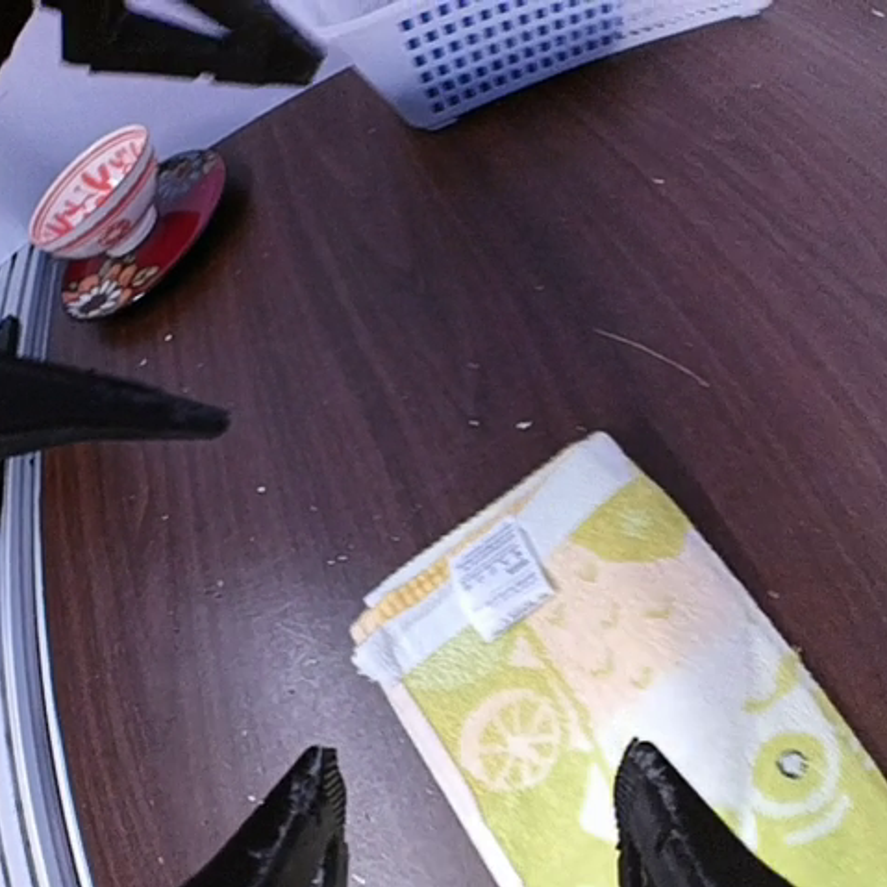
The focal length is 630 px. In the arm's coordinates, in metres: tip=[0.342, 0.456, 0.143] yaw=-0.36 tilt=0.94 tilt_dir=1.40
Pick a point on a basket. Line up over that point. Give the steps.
Basket: at (443, 56)
Where the gripper would land: (568, 763)
Offset right in the picture ≈ -0.027 m
Offset up in the picture ≈ 0.334 m
Picture right, in the arm's axes = (cos(yaw), sin(yaw)) = (cos(-0.36), sin(-0.36)) = (0.936, -0.352)
Picture up, in the arm's axes = (-sin(yaw), cos(yaw)) = (0.352, 0.936)
Move = offset right × picture right + offset up × picture up = -0.027 × (0.936, -0.352) + 0.334 × (0.352, 0.936) = (0.092, 0.322) m
Goal = tip + move = (0.342, 0.456) + (0.092, 0.322) = (0.434, 0.778) m
Length of the move = √(0.092² + 0.322²) = 0.335 m
Lined up to begin with (within 0.02 m)? 0.335 ≥ 0.02, so no
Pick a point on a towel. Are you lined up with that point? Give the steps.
Towel: at (574, 624)
Where the gripper would land: (568, 763)
Offset right in the picture ≈ 0.005 m
Offset up in the picture ≈ 0.046 m
Picture right, in the arm's axes = (cos(yaw), sin(yaw)) = (cos(-0.36), sin(-0.36)) = (0.936, -0.352)
Picture up, in the arm's axes = (-sin(yaw), cos(yaw)) = (0.352, 0.936)
Move = offset right × picture right + offset up × picture up = 0.005 × (0.936, -0.352) + 0.046 × (0.352, 0.936) = (0.021, 0.041) m
Goal = tip + move = (0.342, 0.456) + (0.021, 0.041) = (0.363, 0.497) m
Length of the move = √(0.021² + 0.041²) = 0.046 m
Lined up (within 0.02 m)? 0.046 ≥ 0.02, so no
